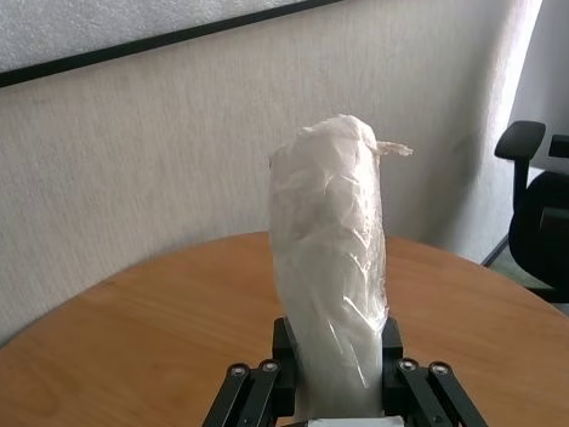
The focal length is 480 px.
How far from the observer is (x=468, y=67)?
3.502ft

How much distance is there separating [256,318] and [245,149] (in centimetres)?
25.7

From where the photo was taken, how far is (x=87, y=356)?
1.504ft

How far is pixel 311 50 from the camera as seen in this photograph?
2.212ft

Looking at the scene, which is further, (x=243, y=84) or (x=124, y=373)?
(x=243, y=84)

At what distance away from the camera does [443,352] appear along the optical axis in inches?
16.46

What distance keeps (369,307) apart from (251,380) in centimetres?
4.3

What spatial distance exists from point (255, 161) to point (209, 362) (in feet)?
1.022

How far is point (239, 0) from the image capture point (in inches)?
20.99

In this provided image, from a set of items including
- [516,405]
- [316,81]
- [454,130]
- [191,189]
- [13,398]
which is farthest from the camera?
[454,130]

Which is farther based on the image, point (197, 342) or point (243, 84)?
point (243, 84)

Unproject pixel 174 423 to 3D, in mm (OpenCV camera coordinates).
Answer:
(-88, 168, 388)

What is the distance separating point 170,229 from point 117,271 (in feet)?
0.261

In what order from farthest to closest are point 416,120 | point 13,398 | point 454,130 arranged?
point 454,130
point 416,120
point 13,398

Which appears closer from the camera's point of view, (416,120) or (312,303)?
(312,303)

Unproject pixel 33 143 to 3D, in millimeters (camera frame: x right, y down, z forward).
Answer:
(-234, -65, 451)

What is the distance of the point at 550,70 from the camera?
118.7cm

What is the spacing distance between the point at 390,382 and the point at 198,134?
48.4 centimetres

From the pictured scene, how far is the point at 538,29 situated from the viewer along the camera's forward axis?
3.847 feet

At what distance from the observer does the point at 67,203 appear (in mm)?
493

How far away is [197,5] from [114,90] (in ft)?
0.407

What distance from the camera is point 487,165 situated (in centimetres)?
136.0

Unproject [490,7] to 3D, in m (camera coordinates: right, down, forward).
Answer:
(0.470, -0.469, 1.045)
